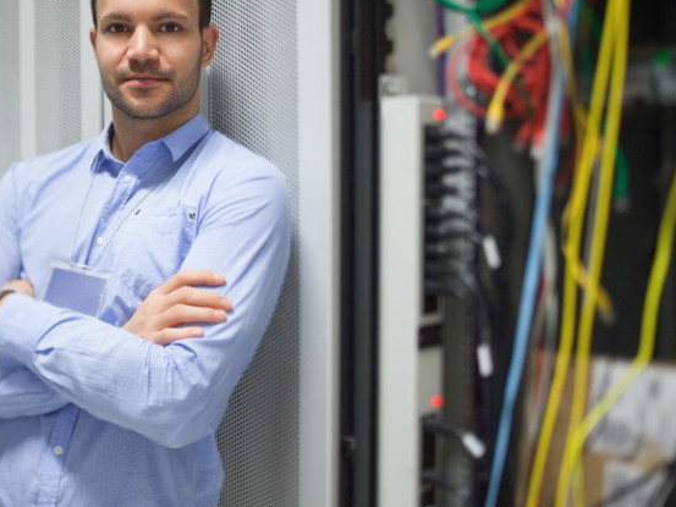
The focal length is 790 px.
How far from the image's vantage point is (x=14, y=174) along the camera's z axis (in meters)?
1.55

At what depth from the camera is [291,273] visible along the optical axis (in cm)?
127

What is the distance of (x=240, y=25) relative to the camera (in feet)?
4.36

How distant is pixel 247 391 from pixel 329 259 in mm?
314

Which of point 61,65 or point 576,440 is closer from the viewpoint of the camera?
point 576,440

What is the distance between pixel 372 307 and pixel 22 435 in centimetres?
67

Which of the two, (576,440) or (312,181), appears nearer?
(576,440)

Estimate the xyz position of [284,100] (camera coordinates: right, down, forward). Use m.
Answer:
(-0.08, -0.24, 1.25)

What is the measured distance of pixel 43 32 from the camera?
1.75 meters

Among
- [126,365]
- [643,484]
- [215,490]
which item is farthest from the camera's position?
[215,490]

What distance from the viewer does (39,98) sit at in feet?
5.84

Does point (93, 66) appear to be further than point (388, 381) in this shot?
Yes

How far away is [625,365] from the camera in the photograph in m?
0.93

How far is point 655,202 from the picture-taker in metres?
0.91

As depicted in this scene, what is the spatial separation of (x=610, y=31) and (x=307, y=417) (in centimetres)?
70

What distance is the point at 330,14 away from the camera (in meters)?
1.15

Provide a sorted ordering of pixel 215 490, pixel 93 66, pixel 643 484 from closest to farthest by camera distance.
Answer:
pixel 643 484
pixel 215 490
pixel 93 66

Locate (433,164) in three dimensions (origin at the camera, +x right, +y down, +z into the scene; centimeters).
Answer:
(14, -13, 112)

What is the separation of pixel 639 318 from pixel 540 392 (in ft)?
0.57

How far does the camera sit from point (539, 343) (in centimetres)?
103

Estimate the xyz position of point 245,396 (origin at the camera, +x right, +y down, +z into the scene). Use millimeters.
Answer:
(-159, 245, 1354)

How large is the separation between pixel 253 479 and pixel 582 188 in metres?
0.74

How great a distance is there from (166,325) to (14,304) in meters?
0.31
